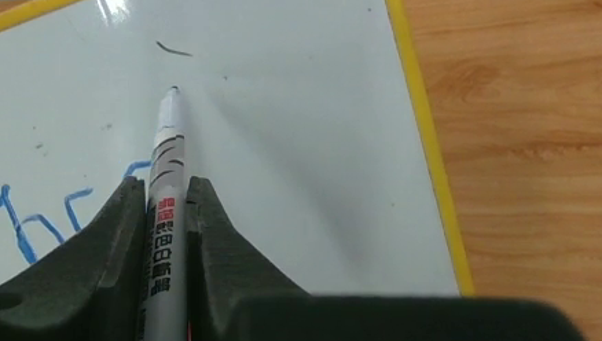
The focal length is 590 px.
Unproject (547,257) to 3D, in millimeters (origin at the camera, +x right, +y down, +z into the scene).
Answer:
(138, 48, 374)

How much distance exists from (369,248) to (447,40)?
25.7 centimetres

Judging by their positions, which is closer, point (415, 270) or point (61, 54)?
point (61, 54)

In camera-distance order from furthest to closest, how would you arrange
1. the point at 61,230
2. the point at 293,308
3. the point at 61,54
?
the point at 61,230 > the point at 61,54 > the point at 293,308

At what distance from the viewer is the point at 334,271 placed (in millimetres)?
238

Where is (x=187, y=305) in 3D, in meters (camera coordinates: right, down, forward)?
(-0.020, 0.023, 0.102)

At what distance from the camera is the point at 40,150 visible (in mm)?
205

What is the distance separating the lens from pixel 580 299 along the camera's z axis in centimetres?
36.2

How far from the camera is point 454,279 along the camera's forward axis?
0.246 metres

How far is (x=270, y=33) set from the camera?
0.646ft

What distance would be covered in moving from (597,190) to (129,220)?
13.51 inches

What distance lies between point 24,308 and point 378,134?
0.163 meters

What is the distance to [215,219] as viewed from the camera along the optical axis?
11.5cm

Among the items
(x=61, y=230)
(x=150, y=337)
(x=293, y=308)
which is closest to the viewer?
(x=293, y=308)

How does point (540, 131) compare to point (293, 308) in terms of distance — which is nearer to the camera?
point (293, 308)

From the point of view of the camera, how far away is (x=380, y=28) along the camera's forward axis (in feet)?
0.659

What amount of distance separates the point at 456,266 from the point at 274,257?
0.229ft

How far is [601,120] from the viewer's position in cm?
40.4

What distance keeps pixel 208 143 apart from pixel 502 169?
9.66 inches

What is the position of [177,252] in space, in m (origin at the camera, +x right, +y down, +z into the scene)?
(-0.023, 0.015, 0.110)

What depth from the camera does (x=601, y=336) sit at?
0.353 m

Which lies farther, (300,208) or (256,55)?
(300,208)

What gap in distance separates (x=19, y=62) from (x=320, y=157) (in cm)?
11.2
